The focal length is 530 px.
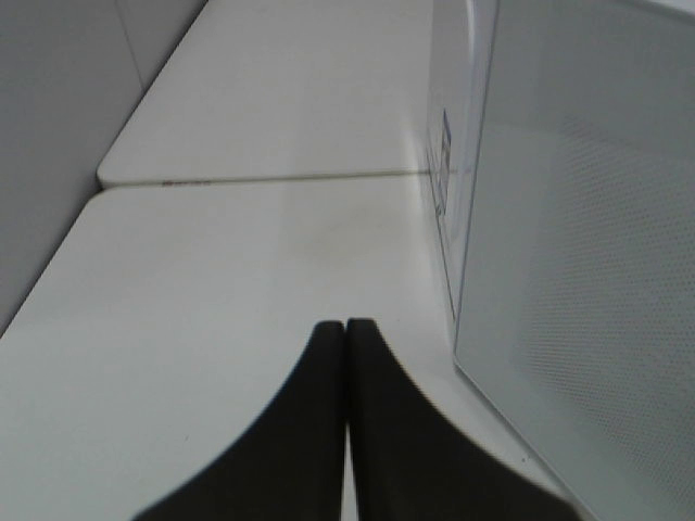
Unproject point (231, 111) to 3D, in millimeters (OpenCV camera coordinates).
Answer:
(-142, -157, 671)

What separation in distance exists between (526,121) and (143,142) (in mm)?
506

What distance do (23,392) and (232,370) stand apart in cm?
14.6

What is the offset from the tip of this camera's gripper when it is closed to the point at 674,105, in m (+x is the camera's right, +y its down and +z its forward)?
(0.100, -0.072, 0.044)

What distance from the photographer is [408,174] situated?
54.8 cm

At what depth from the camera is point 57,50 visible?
1.655ft

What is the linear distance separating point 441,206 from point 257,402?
20.7 cm

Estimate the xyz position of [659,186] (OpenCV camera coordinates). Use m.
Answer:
(0.104, -0.017, 0.178)

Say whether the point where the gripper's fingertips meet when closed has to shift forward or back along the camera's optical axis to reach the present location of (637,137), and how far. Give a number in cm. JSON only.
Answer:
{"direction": "forward", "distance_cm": 5.9}

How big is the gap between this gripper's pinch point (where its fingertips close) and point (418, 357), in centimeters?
26.5

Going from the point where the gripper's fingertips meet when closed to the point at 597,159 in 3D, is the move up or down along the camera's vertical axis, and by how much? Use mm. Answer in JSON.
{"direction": "up", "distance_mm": 60}

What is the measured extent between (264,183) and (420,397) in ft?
1.586

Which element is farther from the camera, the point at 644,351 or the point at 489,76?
the point at 489,76

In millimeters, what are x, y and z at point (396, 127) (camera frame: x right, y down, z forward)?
(59, -126, 617)

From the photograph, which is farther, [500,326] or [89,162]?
[89,162]

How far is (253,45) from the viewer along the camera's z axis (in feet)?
2.713

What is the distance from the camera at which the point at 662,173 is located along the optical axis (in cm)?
17.6

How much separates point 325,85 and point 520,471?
0.538 meters

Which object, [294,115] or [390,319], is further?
[294,115]

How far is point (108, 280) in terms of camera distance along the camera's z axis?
1.501ft

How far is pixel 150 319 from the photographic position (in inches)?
16.57

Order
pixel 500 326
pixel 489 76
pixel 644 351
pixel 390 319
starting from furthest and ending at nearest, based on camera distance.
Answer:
pixel 390 319 > pixel 500 326 > pixel 489 76 > pixel 644 351

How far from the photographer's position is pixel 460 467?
2.61 inches

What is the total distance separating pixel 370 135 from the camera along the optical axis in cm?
60.8

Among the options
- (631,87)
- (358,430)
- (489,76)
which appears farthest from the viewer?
(489,76)

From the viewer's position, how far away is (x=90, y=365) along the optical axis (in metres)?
0.390
